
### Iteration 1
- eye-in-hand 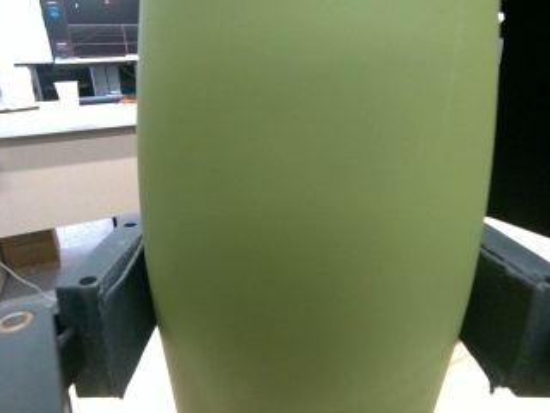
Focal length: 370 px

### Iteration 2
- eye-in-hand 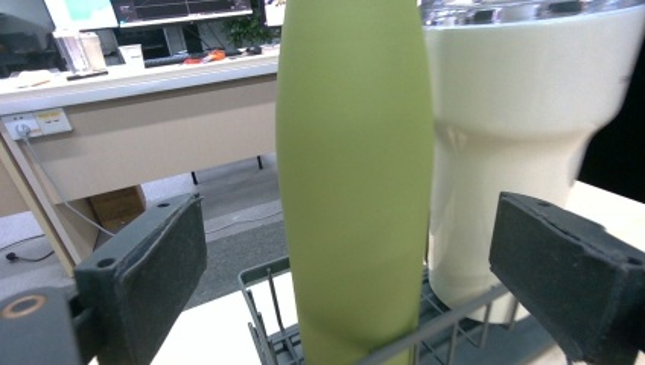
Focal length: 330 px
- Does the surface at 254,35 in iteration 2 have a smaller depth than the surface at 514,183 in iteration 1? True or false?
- false

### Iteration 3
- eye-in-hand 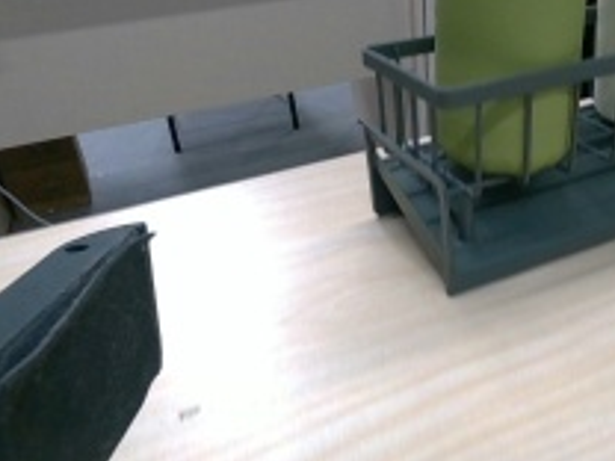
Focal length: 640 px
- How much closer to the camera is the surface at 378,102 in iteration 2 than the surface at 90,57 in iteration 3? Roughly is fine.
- 1340 mm
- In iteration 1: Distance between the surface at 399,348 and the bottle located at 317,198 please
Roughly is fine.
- 30 mm
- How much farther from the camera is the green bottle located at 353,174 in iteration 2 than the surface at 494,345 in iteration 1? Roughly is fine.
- 44 mm
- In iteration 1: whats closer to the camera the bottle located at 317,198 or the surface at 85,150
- the bottle located at 317,198
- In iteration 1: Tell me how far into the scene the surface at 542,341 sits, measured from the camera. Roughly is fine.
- 68 mm
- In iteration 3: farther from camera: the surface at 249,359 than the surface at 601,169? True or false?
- false
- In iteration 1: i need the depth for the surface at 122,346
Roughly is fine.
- 72 mm
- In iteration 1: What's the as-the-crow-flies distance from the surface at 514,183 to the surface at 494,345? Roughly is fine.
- 1052 mm
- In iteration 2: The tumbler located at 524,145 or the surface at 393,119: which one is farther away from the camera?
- the tumbler located at 524,145
